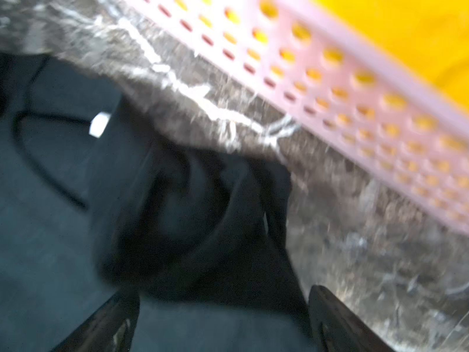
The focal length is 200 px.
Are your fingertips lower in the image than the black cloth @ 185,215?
Yes.
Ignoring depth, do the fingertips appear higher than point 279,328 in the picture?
Yes.
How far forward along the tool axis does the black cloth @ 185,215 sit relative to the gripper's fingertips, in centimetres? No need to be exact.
5 centimeters.
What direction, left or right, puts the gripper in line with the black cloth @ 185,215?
Left.
